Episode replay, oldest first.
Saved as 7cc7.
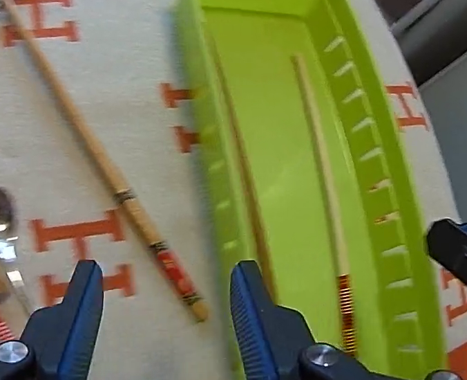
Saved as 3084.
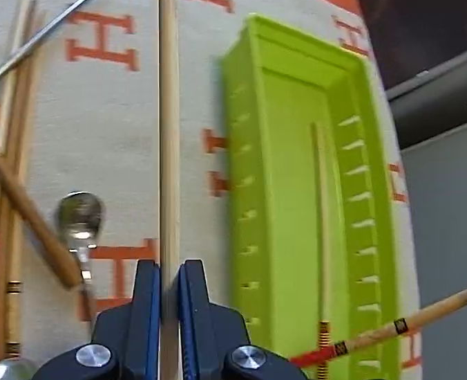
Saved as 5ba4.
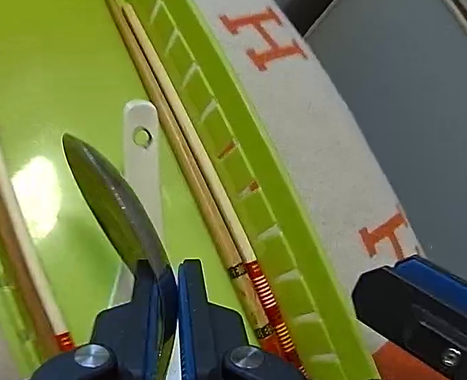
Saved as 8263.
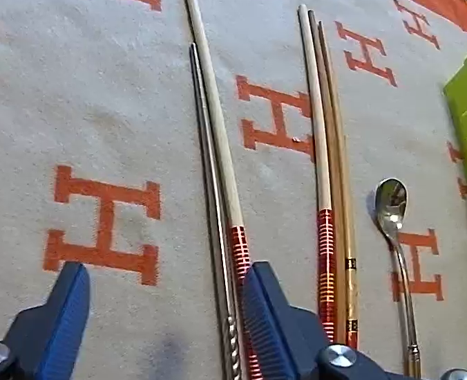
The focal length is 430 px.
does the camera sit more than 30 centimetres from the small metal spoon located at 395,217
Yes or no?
No.
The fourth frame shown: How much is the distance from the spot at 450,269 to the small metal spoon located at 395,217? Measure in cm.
Going straight from the spot at 450,269 to the small metal spoon located at 395,217 covers 6.1 centimetres.
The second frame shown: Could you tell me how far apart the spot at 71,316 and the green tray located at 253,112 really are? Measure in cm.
The direct distance between the spot at 71,316 and the green tray located at 253,112 works out to 15.4 centimetres.
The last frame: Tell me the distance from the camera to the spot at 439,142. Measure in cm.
The depth of the spot at 439,142 is 28.7 centimetres.
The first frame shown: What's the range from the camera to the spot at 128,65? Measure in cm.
The camera is separated from the spot at 128,65 by 23.9 centimetres.
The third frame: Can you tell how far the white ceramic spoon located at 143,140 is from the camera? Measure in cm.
Measured from the camera, the white ceramic spoon located at 143,140 is 15.7 centimetres away.
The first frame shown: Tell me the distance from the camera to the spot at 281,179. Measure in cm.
The estimated depth of the spot at 281,179 from the camera is 25.5 centimetres.
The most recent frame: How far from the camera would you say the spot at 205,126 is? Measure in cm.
The z-distance from the camera to the spot at 205,126 is 20.4 centimetres.
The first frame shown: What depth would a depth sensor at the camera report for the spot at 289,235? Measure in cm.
From the lens, the spot at 289,235 is about 24.7 centimetres away.
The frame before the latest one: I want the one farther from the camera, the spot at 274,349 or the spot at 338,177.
Of the two, the spot at 274,349 and the spot at 338,177, the farther is the spot at 338,177.
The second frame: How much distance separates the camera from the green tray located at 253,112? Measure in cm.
The camera is separated from the green tray located at 253,112 by 25.1 centimetres.
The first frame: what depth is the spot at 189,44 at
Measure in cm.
Seen from the camera, the spot at 189,44 lies at a depth of 23.5 centimetres.
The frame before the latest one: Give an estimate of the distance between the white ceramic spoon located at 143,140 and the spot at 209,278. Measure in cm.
A string stretched from the white ceramic spoon located at 143,140 to the spot at 209,278 would measure 7.0 centimetres.
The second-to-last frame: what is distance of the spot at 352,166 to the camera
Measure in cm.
From the lens, the spot at 352,166 is about 24.7 centimetres away.
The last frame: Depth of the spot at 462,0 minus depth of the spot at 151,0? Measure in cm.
From the viewpoint, the spot at 462,0 is farther than the spot at 151,0 by approximately 21.3 centimetres.
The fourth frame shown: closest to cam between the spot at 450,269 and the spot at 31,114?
Comparing the spot at 450,269 with the spot at 31,114, the nearer to the camera is the spot at 31,114.
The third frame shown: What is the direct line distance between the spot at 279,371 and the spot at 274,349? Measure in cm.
The segment joining the spot at 279,371 and the spot at 274,349 has a length of 11.2 centimetres.
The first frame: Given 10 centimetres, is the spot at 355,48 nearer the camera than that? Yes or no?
No.
